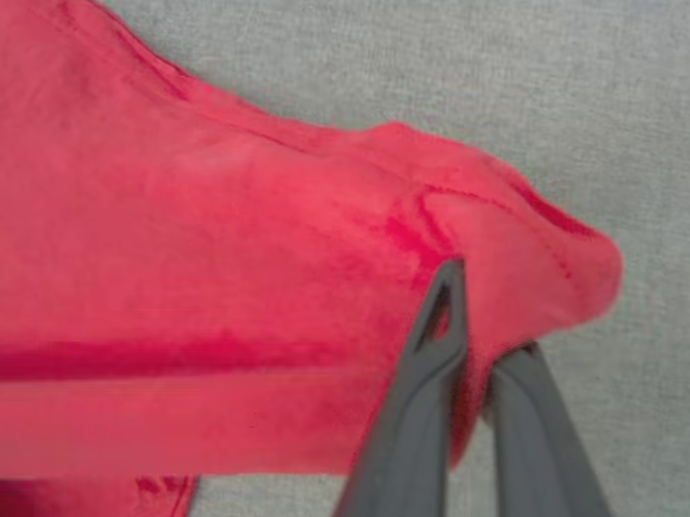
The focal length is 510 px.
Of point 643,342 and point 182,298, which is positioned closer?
point 643,342

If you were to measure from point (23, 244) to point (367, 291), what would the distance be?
13.6 cm

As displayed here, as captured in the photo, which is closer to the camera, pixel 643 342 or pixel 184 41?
pixel 643 342

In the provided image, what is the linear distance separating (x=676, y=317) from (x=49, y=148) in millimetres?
255

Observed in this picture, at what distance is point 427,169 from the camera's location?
0.590ft

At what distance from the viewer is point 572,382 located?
178mm

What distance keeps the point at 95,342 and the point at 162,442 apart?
5.2cm

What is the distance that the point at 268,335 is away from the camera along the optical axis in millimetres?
198

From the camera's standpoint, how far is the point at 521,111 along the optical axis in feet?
0.625

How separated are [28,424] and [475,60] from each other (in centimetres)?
21.4

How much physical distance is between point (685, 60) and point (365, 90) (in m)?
0.134

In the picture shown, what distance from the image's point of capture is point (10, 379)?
8.61 inches

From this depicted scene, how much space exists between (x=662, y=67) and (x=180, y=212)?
20.2cm

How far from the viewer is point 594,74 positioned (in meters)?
0.188

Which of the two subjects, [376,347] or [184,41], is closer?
[376,347]

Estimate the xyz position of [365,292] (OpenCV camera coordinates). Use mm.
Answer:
(8, 12, 190)

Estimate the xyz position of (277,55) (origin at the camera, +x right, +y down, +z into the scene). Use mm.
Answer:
(-27, -82, 212)

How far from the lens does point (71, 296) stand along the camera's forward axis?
217mm

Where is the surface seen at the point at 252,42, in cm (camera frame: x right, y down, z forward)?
(-3.7, -8.8, 21.5)

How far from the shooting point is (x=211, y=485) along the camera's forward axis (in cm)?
20.1

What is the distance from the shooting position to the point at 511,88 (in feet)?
0.632
